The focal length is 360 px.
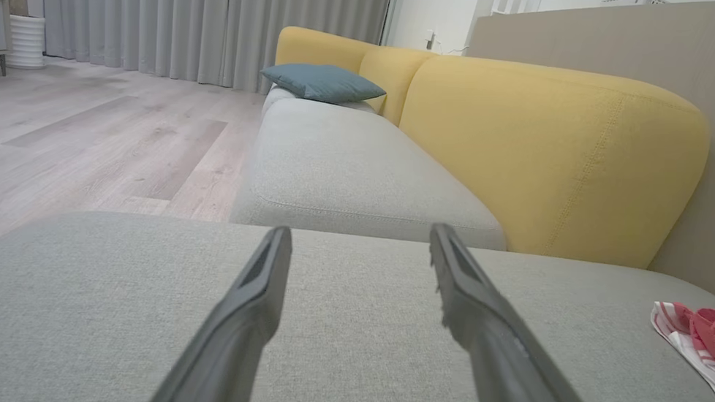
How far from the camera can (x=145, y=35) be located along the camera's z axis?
3192mm

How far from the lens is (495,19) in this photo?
1.606m

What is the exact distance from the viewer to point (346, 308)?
0.339 m

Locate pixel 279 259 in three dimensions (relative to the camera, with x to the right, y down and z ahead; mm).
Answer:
(-20, 15, 91)

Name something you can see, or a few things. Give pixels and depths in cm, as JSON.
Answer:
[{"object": "blue pillow", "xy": [321, 82], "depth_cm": 167.9}]

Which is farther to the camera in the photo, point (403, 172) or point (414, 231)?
point (403, 172)

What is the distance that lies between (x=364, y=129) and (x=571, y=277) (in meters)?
0.859

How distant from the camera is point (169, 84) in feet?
10.080

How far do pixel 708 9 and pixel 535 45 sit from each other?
1.951ft

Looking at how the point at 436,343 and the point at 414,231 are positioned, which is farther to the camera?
the point at 414,231

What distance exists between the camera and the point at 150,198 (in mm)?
1210

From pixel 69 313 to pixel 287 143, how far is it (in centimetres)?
65.9

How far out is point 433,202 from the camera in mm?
742

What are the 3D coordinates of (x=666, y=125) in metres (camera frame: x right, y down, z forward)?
(0.565, -0.139, 0.635)

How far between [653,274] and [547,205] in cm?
21.9

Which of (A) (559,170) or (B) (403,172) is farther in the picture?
(B) (403,172)

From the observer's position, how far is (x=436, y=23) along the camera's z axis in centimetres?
223.8

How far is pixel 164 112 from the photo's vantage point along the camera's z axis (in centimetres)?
221.6
